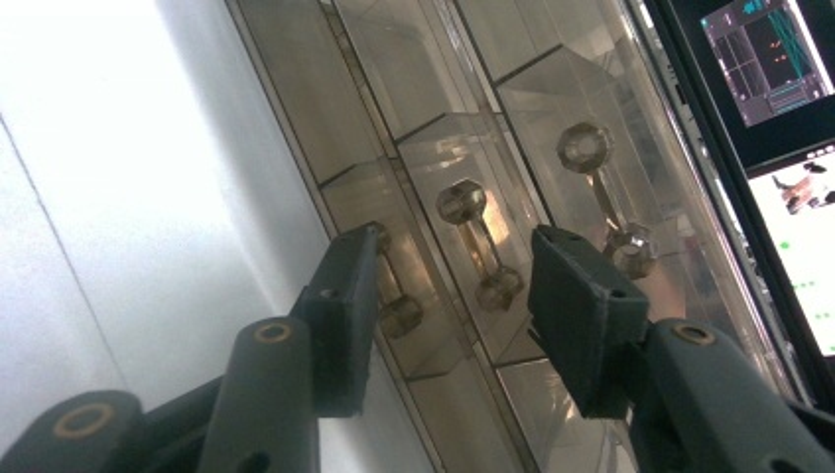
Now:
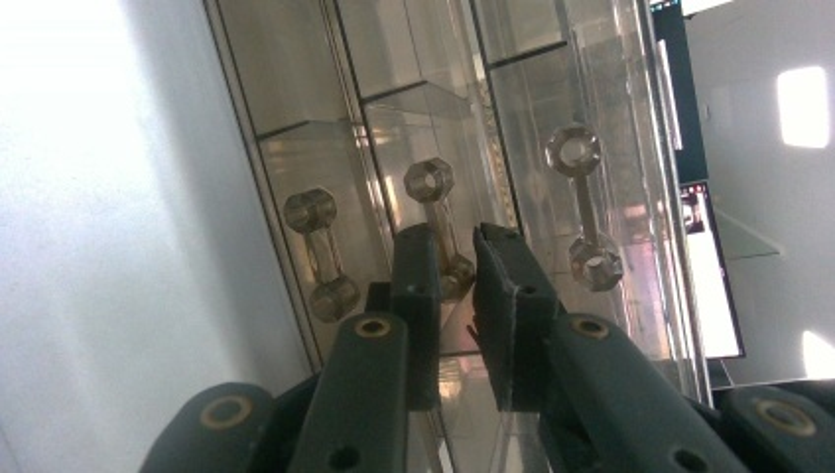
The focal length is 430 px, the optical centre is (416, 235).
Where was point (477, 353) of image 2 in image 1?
[544, 359]
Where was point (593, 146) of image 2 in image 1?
[601, 138]
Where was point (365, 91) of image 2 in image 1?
[395, 134]
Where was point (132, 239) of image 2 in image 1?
[226, 286]
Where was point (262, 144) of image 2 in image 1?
[324, 191]
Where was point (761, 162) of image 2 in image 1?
out of view
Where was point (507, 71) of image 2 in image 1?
[512, 85]
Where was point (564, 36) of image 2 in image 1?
[559, 37]
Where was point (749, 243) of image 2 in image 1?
out of view
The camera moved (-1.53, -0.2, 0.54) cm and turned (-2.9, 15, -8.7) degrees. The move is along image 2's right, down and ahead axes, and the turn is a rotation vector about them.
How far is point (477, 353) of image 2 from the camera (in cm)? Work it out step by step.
In image 1: (544, 359)
Lens distortion: small
With the camera's turn undone = (544, 359) rotated by (2.9, -15, 8.7) degrees = (410, 340)
Disparity in x = 410 - 477 = -67 px
Pixels from centre = 410 - 416 = -6 px
Depth = (focal length × move right - pixels from centre × move ahead) / disparity = (430 × (-1.53) - (-6) × 0.54) / (-67) = (-657.9 - (-3.24)) / (-67) = -654.66 / (-67) = 9.8 cm
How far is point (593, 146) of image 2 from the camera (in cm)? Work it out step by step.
In image 1: (601, 138)
Lens distortion: small
With the camera's turn undone = (601, 138) rotated by (2.9, -15, 8.7) degrees = (493, 142)
Disparity in x = 493 - 593 = -100 px
Pixels from centre = 493 - 416 = 77 px
Depth = (focal length × move right - pixels from centre × move ahead) / disparity = (430 × (-1.53) - 77 × 0.54) / (-100) = (-657.9 - 41.58) / (-100) = -699.48 / (-100) = 7.0 cm
